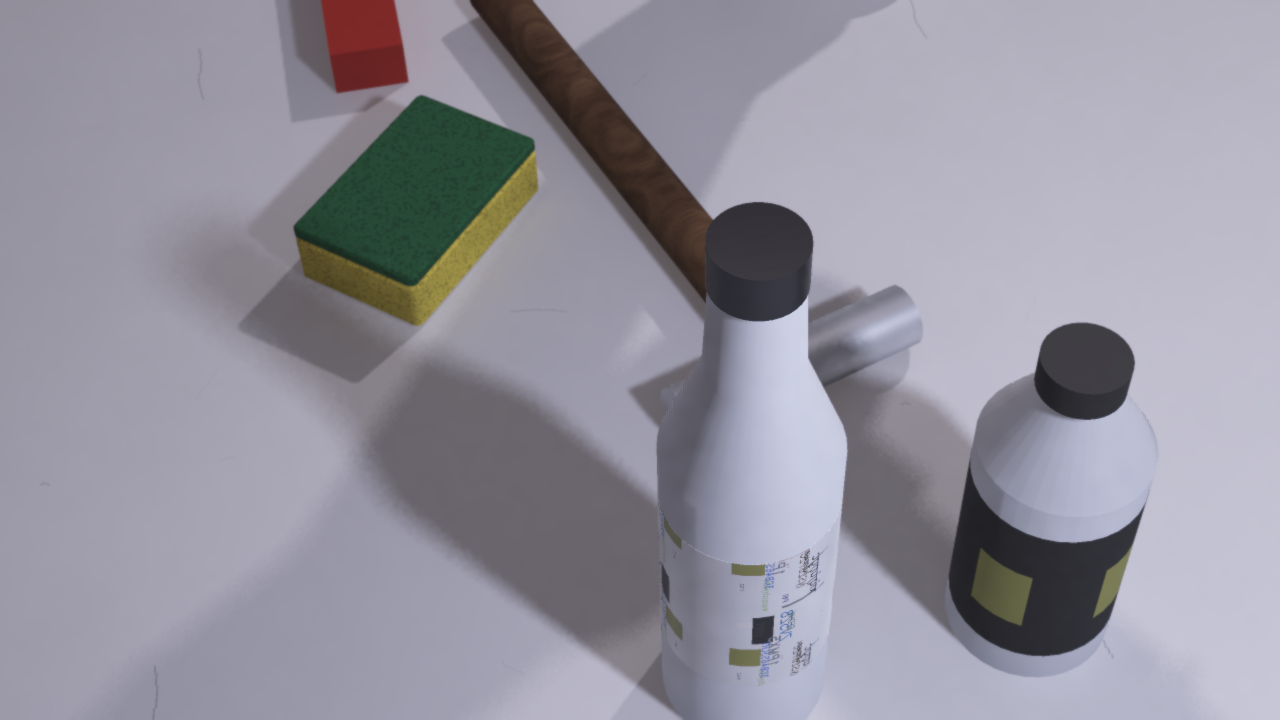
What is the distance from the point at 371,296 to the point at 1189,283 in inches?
13.89

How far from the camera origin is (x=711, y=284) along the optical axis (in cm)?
53.3

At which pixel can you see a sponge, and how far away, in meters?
(417, 209), 0.819 meters

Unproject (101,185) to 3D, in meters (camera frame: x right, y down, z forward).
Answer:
(-0.248, -0.080, 0.878)

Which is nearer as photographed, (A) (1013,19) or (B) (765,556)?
(B) (765,556)

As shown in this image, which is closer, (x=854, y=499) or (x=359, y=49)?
(x=854, y=499)

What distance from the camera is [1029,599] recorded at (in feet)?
2.18

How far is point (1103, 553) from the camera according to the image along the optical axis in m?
0.64

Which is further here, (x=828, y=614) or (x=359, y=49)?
(x=359, y=49)

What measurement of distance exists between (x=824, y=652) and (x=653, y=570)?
8.8cm

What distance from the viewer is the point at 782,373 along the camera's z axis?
0.55m

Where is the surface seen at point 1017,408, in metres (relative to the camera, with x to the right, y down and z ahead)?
(0.124, 0.016, 0.629)

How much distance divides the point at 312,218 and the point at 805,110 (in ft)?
0.79

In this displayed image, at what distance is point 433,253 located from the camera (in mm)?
802

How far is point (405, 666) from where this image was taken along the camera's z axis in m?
0.71

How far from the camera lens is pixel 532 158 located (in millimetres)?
849

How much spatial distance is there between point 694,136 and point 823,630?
0.31 m

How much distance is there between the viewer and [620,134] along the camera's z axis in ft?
2.81
